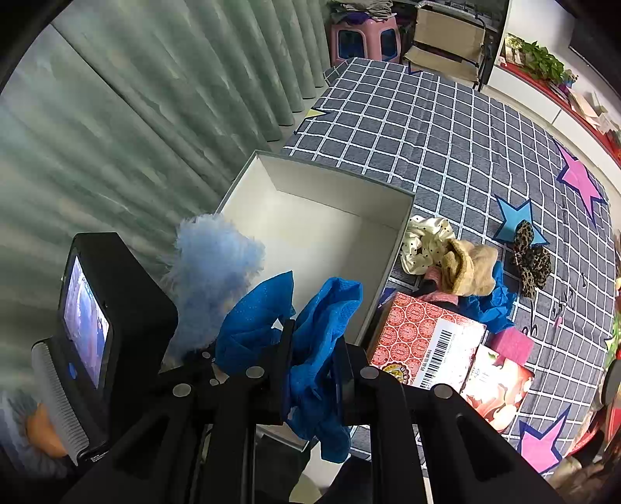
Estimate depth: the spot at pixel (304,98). The spot at pixel (304,98) sits about 113.2 centimeters away.
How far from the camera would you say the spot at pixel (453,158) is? Looks like 32.8 centimeters.
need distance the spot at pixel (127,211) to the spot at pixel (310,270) It's about 67.7 centimeters.
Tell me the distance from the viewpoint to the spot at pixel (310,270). Looks like 32.3 centimeters.
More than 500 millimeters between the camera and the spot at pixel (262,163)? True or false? false
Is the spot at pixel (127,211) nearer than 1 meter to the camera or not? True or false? true
